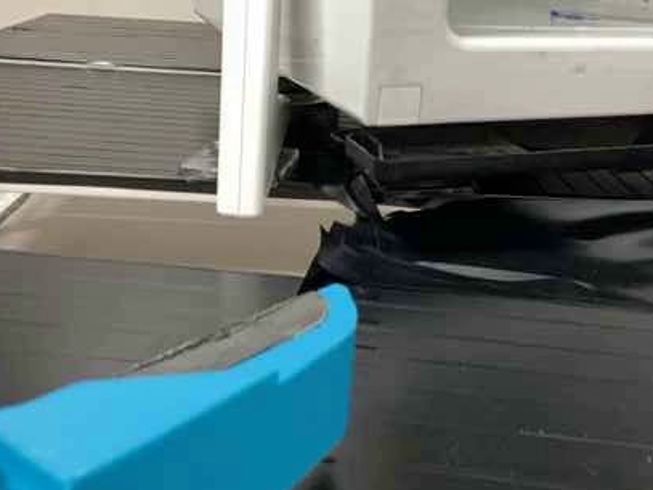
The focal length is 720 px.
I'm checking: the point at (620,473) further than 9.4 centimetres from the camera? yes
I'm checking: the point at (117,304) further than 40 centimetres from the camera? no
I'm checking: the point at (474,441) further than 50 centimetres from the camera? no
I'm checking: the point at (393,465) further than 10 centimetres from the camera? yes
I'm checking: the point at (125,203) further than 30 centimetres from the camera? yes
